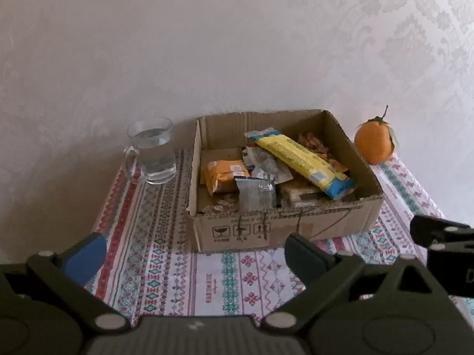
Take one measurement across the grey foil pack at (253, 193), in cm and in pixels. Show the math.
Real size: about 5.0 cm
Endpoints: (238, 195), (275, 192)
Apparent size = sqrt((275 - 238)^2 + (195 - 192)^2) = 37 px
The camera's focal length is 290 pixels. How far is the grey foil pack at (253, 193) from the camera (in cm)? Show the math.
Distance from the camera = focal length * real size / apparent size = 290 * 5.0 / 37 = 39.2 cm
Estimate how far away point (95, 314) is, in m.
0.061
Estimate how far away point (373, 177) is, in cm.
33.9
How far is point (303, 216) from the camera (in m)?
0.320
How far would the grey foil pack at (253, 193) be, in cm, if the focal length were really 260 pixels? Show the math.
Distance from the camera = focal length * real size / apparent size = 260 * 5.0 / 37 = 35.1 cm
